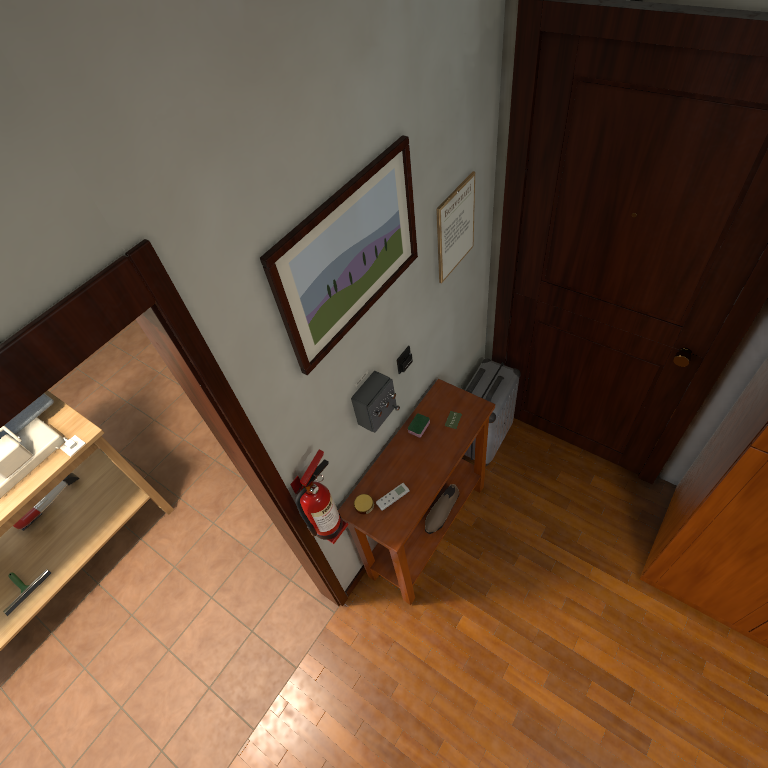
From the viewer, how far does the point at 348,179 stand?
4.588 ft

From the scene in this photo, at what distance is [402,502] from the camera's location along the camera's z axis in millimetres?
2130

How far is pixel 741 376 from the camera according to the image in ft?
7.095

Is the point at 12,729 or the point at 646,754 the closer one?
the point at 646,754

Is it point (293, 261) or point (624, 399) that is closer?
point (293, 261)

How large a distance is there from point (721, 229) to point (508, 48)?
0.939m

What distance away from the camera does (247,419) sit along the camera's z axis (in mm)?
1419

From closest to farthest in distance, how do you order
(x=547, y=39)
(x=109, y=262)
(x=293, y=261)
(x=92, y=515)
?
1. (x=109, y=262)
2. (x=293, y=261)
3. (x=547, y=39)
4. (x=92, y=515)

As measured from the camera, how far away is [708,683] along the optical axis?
2.311 metres

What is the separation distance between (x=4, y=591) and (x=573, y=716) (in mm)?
2790

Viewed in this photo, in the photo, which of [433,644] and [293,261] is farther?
[433,644]

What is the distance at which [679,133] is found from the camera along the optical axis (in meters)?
1.635

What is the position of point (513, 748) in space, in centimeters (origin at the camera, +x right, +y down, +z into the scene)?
(55.0, 154.8, 224.7)

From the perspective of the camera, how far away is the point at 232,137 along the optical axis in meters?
1.048

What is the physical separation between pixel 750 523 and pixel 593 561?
3.139 ft

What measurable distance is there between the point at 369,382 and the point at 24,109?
1321mm

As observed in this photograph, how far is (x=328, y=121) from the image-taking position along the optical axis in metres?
1.251

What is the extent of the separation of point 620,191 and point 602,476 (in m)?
1.663

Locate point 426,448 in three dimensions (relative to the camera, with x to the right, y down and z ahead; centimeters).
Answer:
(18.3, 27.7, 227.1)

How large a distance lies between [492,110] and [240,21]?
120.7cm

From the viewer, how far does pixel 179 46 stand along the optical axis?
0.890m

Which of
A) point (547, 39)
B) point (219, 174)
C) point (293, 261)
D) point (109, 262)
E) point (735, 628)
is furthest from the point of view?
point (735, 628)

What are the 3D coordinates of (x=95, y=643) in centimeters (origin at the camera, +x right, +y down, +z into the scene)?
(-147.7, 132.8, 270.7)
